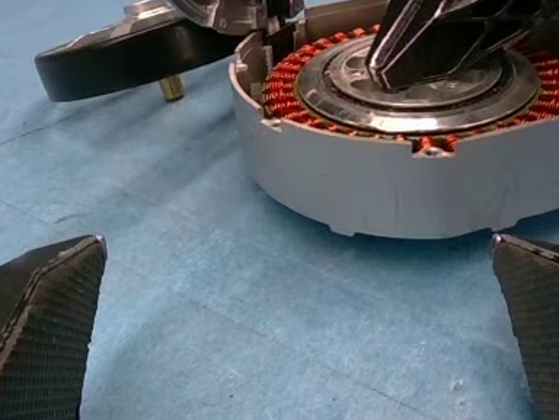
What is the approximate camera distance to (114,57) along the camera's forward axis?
0.541 ft

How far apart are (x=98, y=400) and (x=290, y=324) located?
0.041m

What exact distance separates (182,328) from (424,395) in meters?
0.050

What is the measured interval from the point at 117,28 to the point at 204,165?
2.07 inches

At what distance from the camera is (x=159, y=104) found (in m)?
0.207

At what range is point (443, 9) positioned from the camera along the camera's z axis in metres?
0.130

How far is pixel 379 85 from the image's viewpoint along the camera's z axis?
0.465 ft

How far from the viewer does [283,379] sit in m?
0.109

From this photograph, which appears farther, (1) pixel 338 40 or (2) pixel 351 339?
(1) pixel 338 40

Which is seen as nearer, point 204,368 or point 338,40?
point 204,368

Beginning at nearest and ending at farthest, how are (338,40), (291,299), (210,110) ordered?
(291,299)
(338,40)
(210,110)

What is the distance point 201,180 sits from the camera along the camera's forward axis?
0.546ft

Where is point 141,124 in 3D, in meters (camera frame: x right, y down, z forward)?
(-0.047, -0.029, 0.196)

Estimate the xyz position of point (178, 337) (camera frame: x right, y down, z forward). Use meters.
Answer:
(-0.021, 0.027, 0.120)

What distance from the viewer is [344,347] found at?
0.114 metres

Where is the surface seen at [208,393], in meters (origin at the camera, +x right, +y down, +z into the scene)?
(-0.013, 0.034, 0.107)

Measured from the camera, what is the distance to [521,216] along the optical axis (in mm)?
128

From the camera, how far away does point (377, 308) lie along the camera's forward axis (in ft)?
0.400

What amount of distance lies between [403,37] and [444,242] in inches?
1.92

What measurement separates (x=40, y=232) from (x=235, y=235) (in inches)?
2.10

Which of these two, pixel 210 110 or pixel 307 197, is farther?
pixel 210 110

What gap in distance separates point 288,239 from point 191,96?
0.091m

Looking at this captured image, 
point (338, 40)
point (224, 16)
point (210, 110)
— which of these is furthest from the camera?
point (210, 110)
